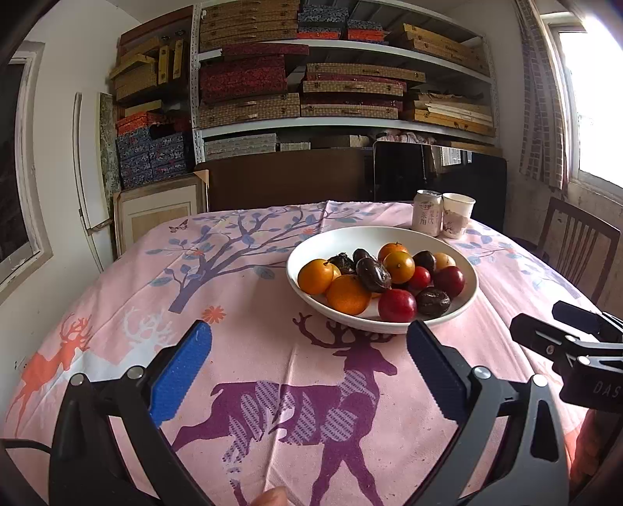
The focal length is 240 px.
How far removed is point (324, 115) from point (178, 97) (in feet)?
3.309

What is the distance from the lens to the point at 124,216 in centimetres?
108.6

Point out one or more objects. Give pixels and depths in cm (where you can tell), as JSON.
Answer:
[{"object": "drink can", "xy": [427, 213], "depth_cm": 43.1}, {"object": "white bowl", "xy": [331, 242], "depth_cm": 39.0}, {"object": "paper cup", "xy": [458, 215], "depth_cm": 41.0}, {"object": "wooden chair", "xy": [576, 249]}]

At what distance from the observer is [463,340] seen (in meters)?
0.207

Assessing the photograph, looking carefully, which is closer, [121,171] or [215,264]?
[215,264]

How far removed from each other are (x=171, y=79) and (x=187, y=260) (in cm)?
131.2

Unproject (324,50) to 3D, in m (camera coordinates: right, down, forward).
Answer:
(0.103, -1.265, 1.070)

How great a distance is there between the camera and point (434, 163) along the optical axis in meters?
1.099

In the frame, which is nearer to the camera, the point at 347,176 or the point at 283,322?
the point at 283,322

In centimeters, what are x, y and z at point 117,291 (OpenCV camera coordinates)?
(-30.8, 5.7, 29.4)

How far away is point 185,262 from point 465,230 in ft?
1.934

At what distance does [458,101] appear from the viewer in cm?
108.1

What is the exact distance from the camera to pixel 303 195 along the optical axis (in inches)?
47.85

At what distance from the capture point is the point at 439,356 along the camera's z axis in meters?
0.076

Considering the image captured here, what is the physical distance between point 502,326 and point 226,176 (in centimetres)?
126.6

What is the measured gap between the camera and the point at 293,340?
0.233 m

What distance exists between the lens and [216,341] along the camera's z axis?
22.9cm

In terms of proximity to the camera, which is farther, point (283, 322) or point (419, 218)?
point (419, 218)
